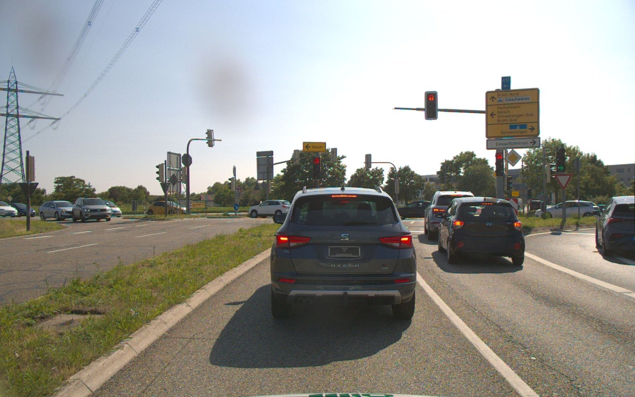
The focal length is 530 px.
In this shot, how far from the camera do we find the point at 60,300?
22.5ft

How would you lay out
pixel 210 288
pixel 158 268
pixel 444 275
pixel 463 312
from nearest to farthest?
pixel 463 312, pixel 210 288, pixel 158 268, pixel 444 275

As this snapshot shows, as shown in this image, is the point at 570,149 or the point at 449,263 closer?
the point at 449,263

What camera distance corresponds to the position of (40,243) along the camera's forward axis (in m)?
16.6

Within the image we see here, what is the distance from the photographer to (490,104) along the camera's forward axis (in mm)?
26589

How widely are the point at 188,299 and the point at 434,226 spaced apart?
1229 centimetres

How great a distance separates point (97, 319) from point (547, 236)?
57.7ft

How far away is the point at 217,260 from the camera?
10.9 meters

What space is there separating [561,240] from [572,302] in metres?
11.3

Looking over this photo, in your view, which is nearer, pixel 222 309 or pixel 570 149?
pixel 222 309

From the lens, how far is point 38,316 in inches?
232

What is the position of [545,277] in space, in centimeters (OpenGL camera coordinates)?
(423, -149, -1013)

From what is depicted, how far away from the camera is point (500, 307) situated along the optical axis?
7386 millimetres

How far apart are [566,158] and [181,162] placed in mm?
52822

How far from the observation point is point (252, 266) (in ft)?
37.0

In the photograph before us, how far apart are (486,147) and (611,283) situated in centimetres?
1780

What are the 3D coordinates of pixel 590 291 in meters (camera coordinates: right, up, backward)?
(4.40, -1.50, -8.78)

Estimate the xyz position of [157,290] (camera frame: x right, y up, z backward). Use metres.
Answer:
(-2.37, -1.30, -7.66)

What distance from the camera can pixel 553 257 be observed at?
13.3m

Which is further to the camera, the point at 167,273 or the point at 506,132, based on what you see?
the point at 506,132

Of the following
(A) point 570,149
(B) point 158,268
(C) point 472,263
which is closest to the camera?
(B) point 158,268

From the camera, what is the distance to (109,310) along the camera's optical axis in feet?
20.5

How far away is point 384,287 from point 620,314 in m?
3.39
